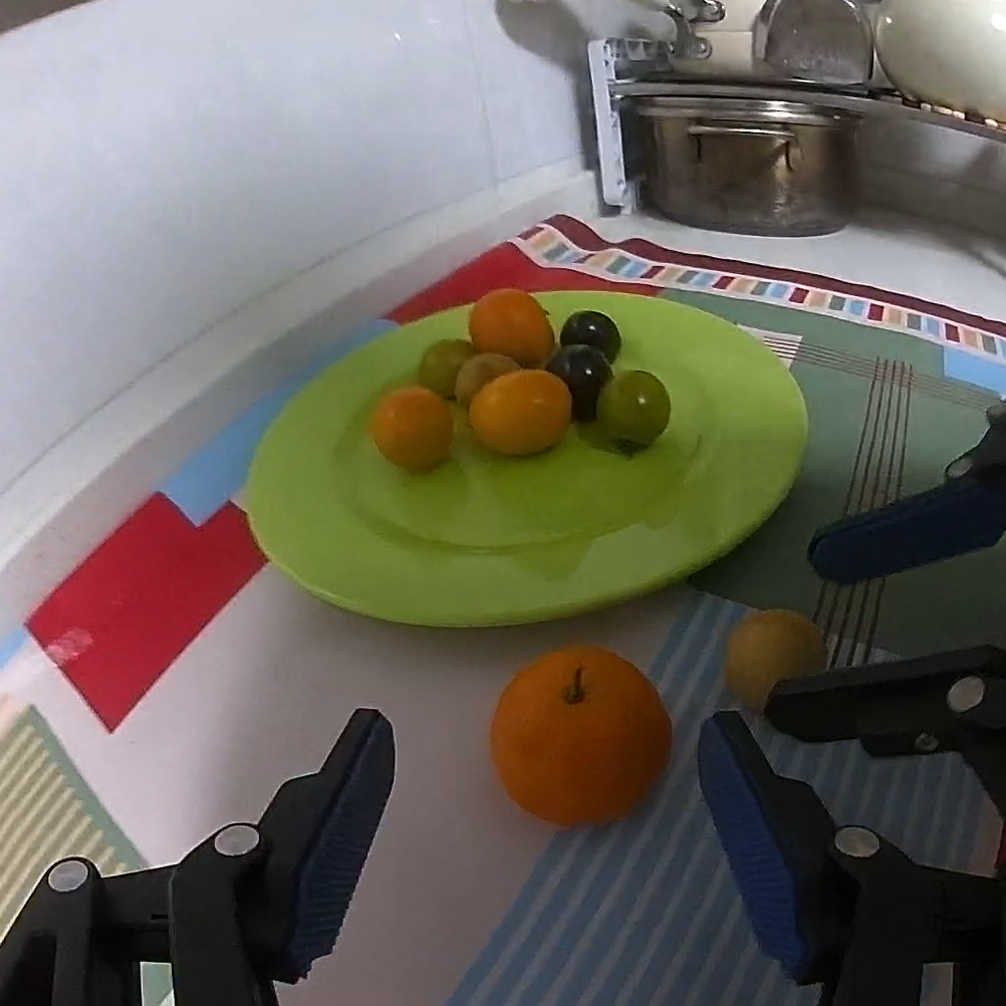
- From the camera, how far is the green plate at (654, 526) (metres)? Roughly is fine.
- 0.18 metres, roughly.
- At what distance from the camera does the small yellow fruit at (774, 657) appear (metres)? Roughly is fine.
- 0.14 metres.
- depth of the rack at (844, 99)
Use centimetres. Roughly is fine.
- Close to 31 centimetres.
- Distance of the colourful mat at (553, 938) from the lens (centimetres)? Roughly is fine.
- 12 centimetres or so.
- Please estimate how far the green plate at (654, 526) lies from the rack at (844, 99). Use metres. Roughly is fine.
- My estimate is 0.39 metres.
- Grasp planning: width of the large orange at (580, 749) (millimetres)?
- About 38 millimetres across.
